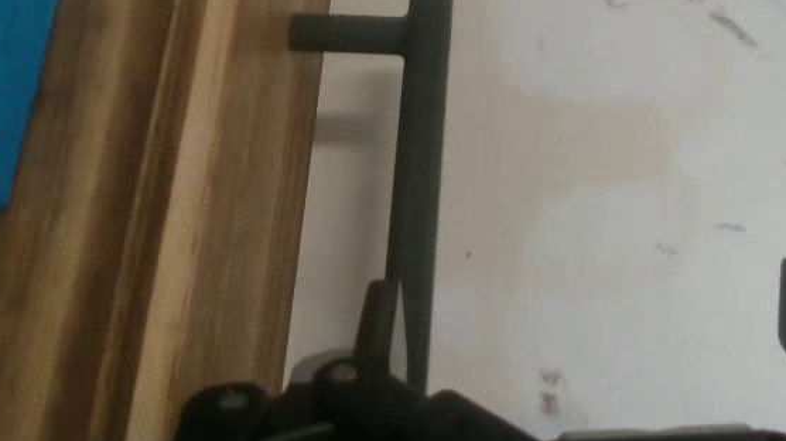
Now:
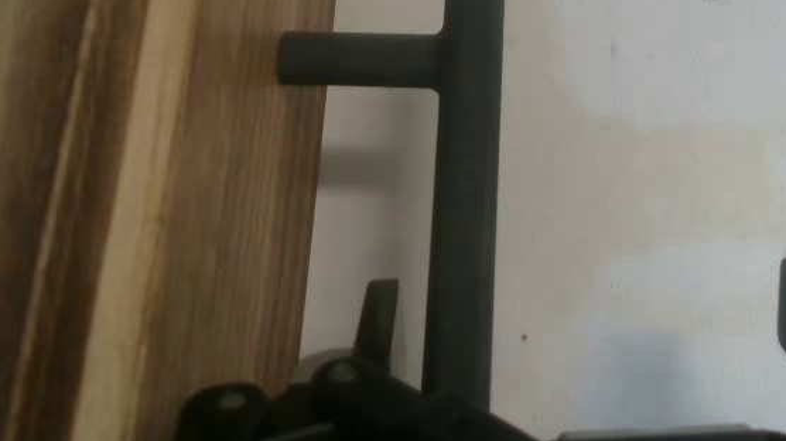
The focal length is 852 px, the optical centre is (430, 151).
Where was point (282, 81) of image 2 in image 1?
[291, 48]
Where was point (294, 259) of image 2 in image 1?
[294, 190]
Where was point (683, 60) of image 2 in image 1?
[593, 52]
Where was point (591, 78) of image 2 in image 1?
[523, 64]
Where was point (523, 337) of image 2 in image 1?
[467, 254]
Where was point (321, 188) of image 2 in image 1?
[315, 144]
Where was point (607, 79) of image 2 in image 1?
[535, 65]
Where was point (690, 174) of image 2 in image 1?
[595, 136]
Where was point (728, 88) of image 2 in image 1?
[625, 73]
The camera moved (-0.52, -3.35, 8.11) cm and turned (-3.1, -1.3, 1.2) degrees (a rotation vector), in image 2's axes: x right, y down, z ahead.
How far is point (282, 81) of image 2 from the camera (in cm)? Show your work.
Match in image 1: (291, 48)
Lens distortion: small
Corrected for the turn = (291, 48) rotated by (3.1, 1.3, -1.2) degrees = (307, 4)
Shift in y = 4 - 81 = -77 px
Pixels from centre = 4 - 151 = -147 px
Depth = (focal length · move down - pixels from centre · move ahead) / shift = (852 · (-3.35) - (-147) · 8.11) / (-77) = (-2854.2 - (-1192.17)) / (-77) = -1662.03 / (-77) = 21.6 cm
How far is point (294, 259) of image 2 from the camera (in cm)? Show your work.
Match in image 1: (294, 190)
Lens distortion: small
Corrected for the turn = (294, 190) rotated by (3.1, 1.3, -1.2) degrees = (314, 146)
Shift in y = 146 - 259 = -113 px
Pixels from centre = 146 - 151 = -5 px
Depth = (focal length · move down - pixels from centre · move ahead) / shift = (852 · (-3.35) - (-5) · 8.11) / (-113) = (-2854.2 - (-40.55)) / (-113) = -2813.65 / (-113) = 24.9 cm
